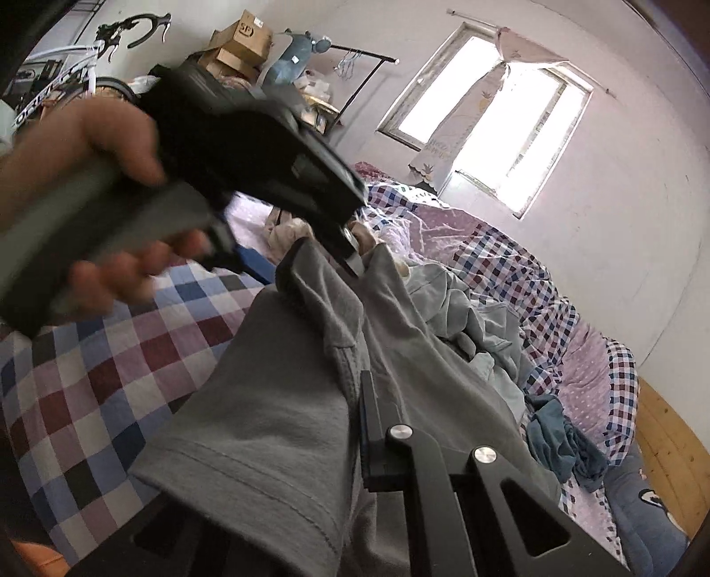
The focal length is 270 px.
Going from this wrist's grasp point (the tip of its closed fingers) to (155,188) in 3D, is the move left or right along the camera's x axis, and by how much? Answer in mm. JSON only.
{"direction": "left", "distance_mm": 84}

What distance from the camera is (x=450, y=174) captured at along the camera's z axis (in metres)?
1.207

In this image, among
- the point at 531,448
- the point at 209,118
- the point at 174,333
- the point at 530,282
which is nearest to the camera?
the point at 209,118

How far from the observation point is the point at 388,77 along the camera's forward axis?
1.220 metres

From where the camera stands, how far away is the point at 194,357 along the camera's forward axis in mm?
161

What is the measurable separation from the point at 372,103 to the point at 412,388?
1.680 metres

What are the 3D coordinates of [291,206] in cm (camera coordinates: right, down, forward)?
(-3.1, -5.4, 13.7)

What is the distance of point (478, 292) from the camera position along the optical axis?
747mm

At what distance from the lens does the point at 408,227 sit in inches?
32.36

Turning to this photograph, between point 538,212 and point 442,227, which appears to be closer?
point 442,227

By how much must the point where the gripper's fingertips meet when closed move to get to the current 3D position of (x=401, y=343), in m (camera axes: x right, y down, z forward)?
(0.048, -0.003, 0.129)

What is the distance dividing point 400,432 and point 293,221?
0.380 metres

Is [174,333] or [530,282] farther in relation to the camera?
[530,282]

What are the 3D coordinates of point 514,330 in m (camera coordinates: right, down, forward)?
(0.433, 0.061, 0.629)

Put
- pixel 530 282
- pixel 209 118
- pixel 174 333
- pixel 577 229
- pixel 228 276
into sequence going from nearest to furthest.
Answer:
1. pixel 209 118
2. pixel 174 333
3. pixel 228 276
4. pixel 530 282
5. pixel 577 229

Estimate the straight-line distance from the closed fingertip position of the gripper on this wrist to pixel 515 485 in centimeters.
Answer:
9.0

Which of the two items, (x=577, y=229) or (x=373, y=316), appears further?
(x=577, y=229)

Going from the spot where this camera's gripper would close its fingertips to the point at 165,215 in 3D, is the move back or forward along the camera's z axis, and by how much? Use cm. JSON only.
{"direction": "back", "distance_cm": 3.8}

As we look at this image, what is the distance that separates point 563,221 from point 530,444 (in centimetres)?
119.6

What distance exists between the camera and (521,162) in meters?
1.122

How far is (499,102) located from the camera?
1.044 metres

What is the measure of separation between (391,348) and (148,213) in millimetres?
218

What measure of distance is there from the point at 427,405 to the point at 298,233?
264 mm

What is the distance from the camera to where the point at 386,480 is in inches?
2.47

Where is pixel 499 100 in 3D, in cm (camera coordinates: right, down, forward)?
(85.1, -117.6, 103.8)

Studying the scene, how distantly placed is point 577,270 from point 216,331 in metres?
1.498

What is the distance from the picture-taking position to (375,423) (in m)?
0.084
